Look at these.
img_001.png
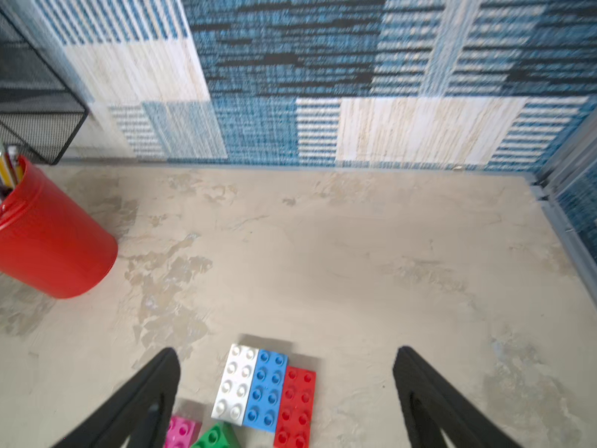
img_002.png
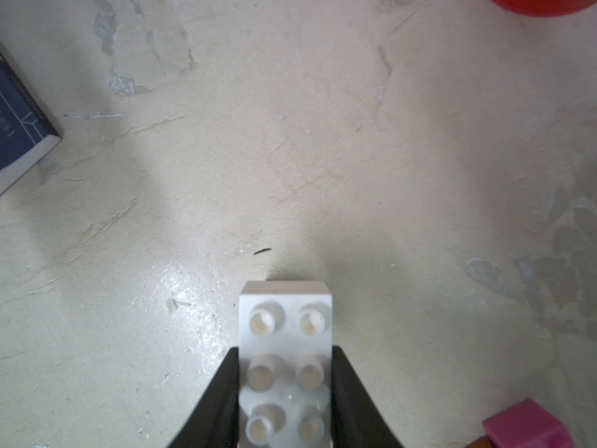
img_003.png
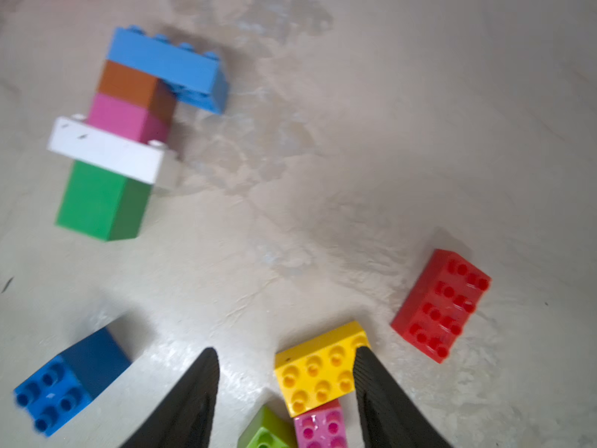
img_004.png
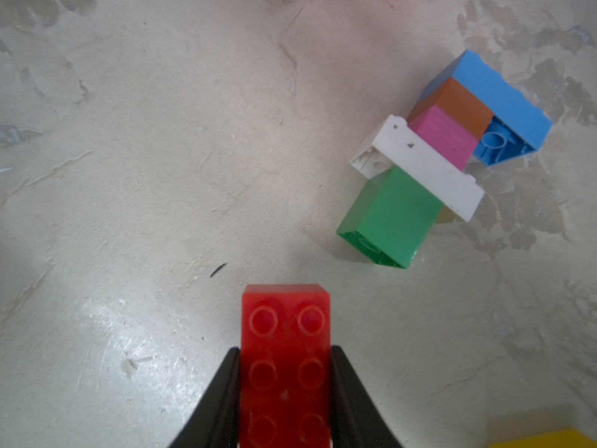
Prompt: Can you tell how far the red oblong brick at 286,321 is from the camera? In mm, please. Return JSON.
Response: {"estimate_mm": 86}

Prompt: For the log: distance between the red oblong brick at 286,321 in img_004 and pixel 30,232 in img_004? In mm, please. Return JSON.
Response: {"estimate_mm": 145}

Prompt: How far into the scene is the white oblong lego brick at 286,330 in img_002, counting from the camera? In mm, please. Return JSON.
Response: {"estimate_mm": 93}

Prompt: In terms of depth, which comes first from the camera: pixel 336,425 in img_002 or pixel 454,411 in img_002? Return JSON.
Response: {"estimate": "pixel 336,425 in img_002"}

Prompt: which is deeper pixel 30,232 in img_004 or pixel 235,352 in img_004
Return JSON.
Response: {"estimate": "pixel 30,232 in img_004"}

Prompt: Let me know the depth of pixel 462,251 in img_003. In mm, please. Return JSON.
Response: {"estimate_mm": 194}

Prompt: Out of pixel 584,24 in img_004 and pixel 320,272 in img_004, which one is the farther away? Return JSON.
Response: {"estimate": "pixel 584,24 in img_004"}

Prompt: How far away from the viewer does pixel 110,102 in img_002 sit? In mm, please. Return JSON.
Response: {"estimate_mm": 155}

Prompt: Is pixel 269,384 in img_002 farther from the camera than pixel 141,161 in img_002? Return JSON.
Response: {"estimate": false}

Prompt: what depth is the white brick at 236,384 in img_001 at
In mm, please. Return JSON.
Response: {"estimate_mm": 259}

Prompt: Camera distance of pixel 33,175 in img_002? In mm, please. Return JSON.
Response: {"estimate_mm": 154}

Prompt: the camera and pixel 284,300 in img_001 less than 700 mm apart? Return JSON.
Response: {"estimate": true}

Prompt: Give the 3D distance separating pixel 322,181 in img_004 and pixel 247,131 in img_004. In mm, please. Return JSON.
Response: {"estimate_mm": 54}

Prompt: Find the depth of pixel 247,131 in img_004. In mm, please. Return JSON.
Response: {"estimate_mm": 150}

